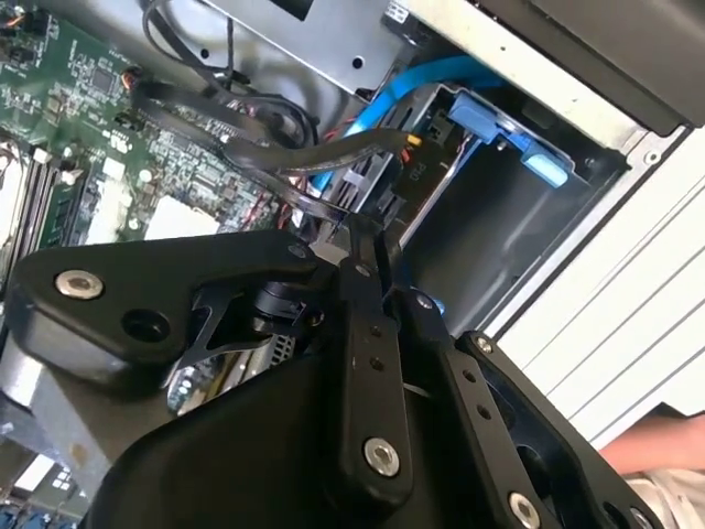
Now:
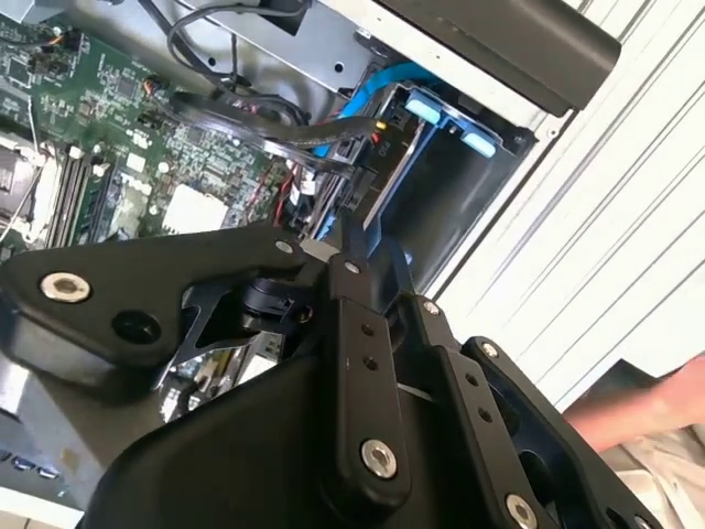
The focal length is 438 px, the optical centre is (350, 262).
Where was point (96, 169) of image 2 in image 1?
[65, 176]
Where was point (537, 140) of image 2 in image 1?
[628, 167]
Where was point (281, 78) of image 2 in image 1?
[285, 75]
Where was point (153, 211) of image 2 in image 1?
[134, 225]
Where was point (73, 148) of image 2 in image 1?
[38, 150]
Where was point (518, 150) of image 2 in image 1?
[590, 176]
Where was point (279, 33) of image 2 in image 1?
[284, 17]
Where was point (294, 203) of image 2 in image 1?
[297, 224]
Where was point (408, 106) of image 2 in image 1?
[452, 115]
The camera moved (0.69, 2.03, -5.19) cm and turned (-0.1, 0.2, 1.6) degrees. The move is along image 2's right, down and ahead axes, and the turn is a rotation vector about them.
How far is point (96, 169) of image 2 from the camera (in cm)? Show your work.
In image 1: (65, 176)
Lens distortion: small
With the camera's turn undone = (65, 176) rotated by (0.1, -0.2, -1.6) degrees = (60, 183)
Disparity in x = 60 - 96 = -36 px
Pixels from centre = 60 - 350 = -290 px
Depth = (focal length · move right - pixels from centre · move ahead) / disparity = (438 · 0.69 - (-290) · (-5.19)) / (-36) = (302.22 - 1505.1) / (-36) = -1202.88 / (-36) = 33.4 cm
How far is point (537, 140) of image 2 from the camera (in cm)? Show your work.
In image 1: (628, 167)
Lens distortion: small
With the camera's turn undone = (628, 167) rotated by (0.1, -0.2, -1.6) degrees = (623, 159)
Disparity in x = 623 - 537 = 86 px
Pixels from centre = 623 - 350 = 273 px
Depth = (focal length · move right - pixels from centre · move ahead) / disparity = (438 · 0.69 - 273 · (-5.19)) / 86 = (302.22 - (-1416.87)) / 86 = 1719.09 / 86 = 20.0 cm
